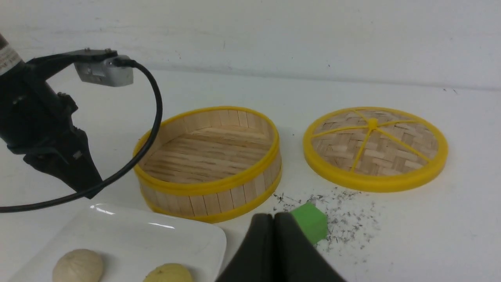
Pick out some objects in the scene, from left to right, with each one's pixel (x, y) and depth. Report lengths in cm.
- white plastic tray: [131, 243]; 46.3 cm
- round bamboo steamer basket: [211, 165]; 54.4 cm
- green block: [313, 222]; 42.0 cm
- woven bamboo steamer lid: [369, 149]; 53.7 cm

